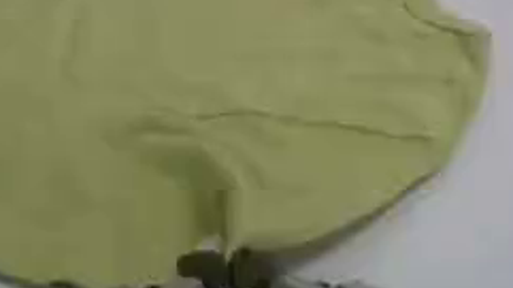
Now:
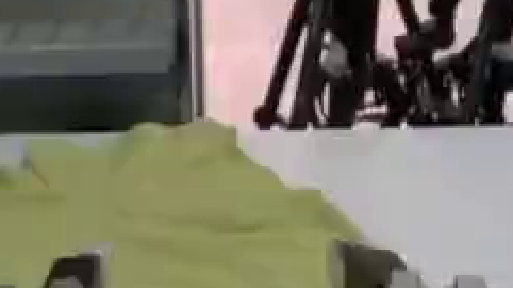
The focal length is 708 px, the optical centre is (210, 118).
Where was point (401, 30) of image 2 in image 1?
out of view
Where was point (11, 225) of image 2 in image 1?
out of view
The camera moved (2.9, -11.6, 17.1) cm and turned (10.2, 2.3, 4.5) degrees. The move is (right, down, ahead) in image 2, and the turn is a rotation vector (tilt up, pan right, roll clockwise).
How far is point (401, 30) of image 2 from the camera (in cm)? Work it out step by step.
In image 1: out of view, so can't triangulate
Depth by eye ≈ 114.7 cm
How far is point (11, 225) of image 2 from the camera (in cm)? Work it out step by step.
In image 1: out of view, so can't triangulate
Depth by eye ≈ 40.2 cm
